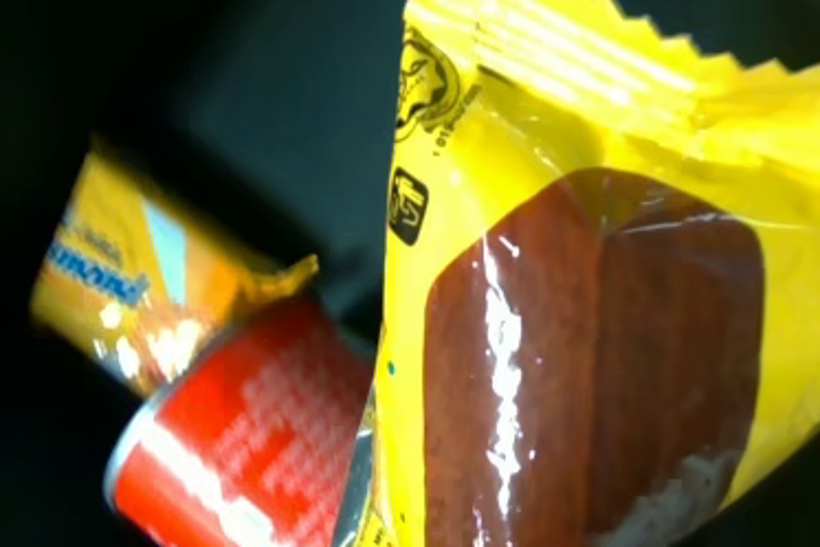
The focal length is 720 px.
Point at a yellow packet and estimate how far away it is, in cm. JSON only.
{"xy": [150, 280], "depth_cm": 18.3}
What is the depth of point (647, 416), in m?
0.066
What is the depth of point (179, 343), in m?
0.182
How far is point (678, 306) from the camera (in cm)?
6.6
